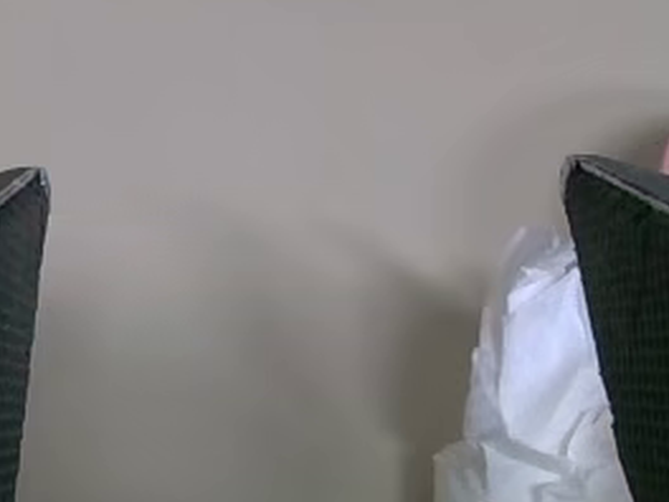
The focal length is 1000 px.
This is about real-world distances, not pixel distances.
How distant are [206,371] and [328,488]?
2.6 cm

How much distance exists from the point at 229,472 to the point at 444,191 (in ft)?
0.304

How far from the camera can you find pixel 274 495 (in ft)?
0.501

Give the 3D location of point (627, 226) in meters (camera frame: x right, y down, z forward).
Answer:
(0.026, -0.002, 0.094)

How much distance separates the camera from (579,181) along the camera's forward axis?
10.4cm

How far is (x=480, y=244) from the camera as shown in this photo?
0.703 ft

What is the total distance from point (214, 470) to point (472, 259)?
3.15 inches

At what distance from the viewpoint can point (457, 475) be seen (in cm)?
15.7

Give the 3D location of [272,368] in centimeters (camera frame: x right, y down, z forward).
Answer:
(-1.0, 1.9, 17.0)

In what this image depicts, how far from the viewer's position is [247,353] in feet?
0.559

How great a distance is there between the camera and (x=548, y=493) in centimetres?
15.8

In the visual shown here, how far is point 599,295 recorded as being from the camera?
0.331 feet

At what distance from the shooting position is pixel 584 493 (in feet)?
0.522

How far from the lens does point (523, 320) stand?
0.522 feet

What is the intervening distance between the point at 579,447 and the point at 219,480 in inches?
2.16

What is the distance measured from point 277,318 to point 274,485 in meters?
0.034

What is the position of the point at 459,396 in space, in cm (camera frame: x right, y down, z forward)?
(2.1, 2.5, 18.2)
